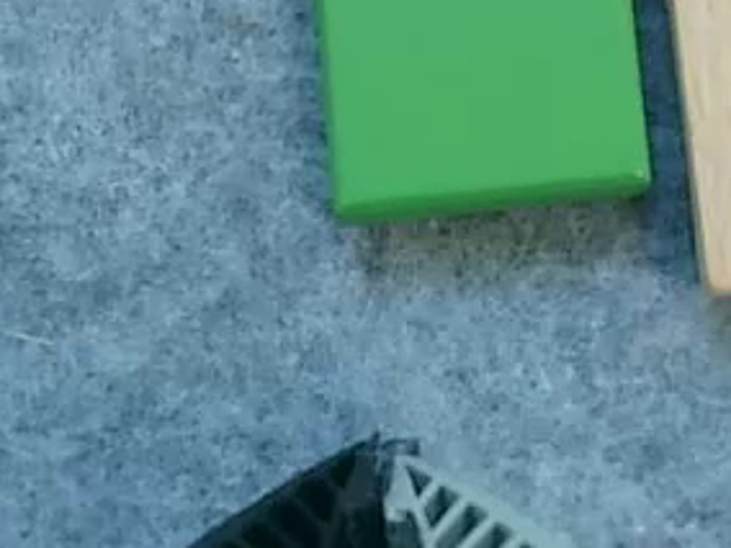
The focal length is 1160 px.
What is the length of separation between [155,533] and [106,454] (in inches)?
0.43

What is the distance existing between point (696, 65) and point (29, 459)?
8.7 cm

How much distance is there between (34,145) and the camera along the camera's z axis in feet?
0.466

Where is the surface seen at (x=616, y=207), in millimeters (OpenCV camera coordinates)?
(28, -7, 129)

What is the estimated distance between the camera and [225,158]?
13.8cm

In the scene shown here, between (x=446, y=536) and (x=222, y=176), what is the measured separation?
53mm

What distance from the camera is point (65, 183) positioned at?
0.141 metres

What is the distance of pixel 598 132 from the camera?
4.74 inches

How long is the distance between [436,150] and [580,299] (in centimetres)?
2.4

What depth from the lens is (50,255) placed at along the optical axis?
14.0 centimetres

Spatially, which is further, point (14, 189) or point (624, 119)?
point (14, 189)

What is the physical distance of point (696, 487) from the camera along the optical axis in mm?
124

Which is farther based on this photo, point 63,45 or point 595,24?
point 63,45

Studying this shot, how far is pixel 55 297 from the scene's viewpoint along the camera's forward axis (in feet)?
0.458

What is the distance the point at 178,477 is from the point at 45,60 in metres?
0.053

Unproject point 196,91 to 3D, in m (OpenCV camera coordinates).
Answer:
(-0.020, -0.022, 0.139)

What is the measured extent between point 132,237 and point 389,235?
0.101ft

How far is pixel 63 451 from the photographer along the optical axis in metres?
0.137

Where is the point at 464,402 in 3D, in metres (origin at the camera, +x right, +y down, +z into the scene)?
(0.011, 0.014, 0.130)

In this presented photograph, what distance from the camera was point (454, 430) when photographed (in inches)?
5.10
